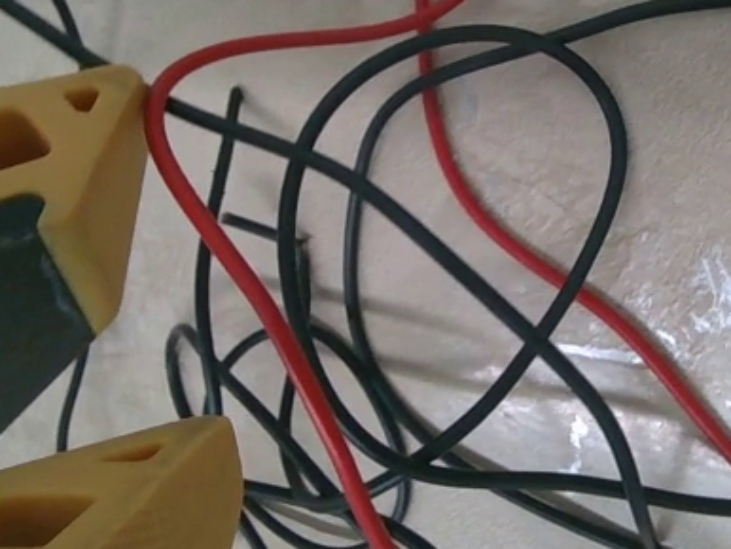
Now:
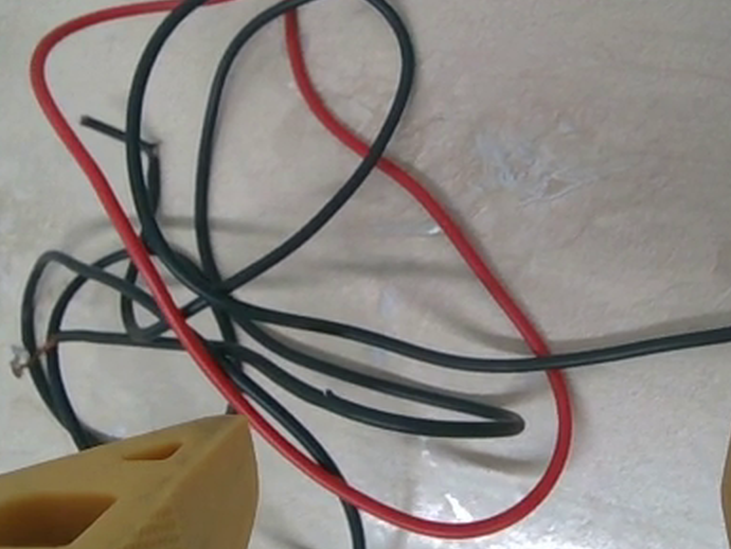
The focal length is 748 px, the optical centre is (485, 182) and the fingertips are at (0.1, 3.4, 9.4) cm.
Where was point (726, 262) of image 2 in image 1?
out of view
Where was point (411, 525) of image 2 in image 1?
out of view
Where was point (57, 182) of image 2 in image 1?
[183, 229]
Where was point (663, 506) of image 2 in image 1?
out of view
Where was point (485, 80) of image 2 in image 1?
[720, 190]
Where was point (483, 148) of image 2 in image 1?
[713, 276]
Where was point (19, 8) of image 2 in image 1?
[118, 20]
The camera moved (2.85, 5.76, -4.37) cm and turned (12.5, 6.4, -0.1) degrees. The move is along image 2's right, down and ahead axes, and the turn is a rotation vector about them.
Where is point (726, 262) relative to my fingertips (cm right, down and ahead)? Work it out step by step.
In image 1: out of view, so can't triangulate
Depth ≈ 16.2 cm
Right of the camera = (x - centre x) * depth / focal length = (726 - 485) * 16.2 / 748 = 5.2 cm
Down from the camera = (y - centre y) * depth / focal length = (262 - 182) * 16.2 / 748 = 1.7 cm
Offset = (right, down, depth) - fingertips = (5.2, 1.7, 16.2) - (0.1, 3.4, 9.4) = (5.1, -1.7, 6.8) cm
Between the fingers? no
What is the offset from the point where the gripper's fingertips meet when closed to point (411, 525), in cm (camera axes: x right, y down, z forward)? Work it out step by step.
In image 1: out of view, so can't triangulate
Depth ≈ 17.4 cm
Right of the camera = (x - centre x) * depth / focal length = (411 - 485) * 17.4 / 748 = -1.7 cm
Down from the camera = (y - centre y) * depth / focal length = (525 - 182) * 17.4 / 748 = 8.0 cm
Offset = (right, down, depth) - fingertips = (-1.7, 8.0, 17.4) - (0.1, 3.4, 9.4) = (-1.8, 4.6, 8.0) cm
Between the fingers? no
